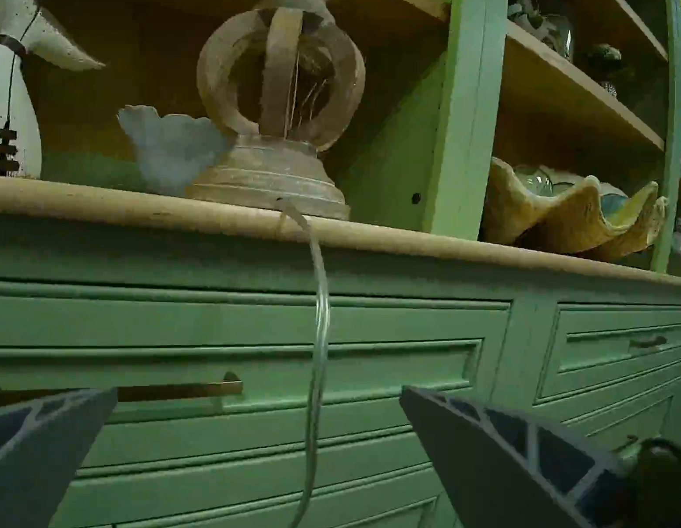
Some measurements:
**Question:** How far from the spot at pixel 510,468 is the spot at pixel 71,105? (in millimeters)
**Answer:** 686 mm

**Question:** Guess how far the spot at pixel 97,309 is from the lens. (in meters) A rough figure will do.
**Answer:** 0.24 m

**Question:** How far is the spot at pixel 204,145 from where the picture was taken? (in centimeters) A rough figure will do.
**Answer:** 44 cm

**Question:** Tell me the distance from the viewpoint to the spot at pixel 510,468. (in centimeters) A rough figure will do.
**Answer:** 7 cm

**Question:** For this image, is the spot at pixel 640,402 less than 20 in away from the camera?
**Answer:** no

